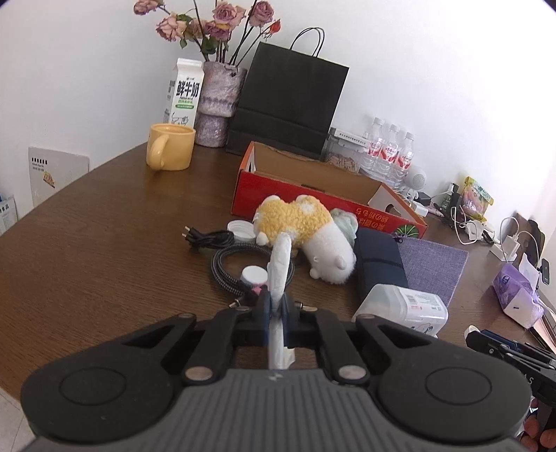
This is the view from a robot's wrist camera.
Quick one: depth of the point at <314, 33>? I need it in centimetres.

62.9

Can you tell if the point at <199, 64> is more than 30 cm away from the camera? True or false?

True.

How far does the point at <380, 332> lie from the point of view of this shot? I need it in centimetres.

7.8

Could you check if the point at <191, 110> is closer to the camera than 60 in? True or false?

True.

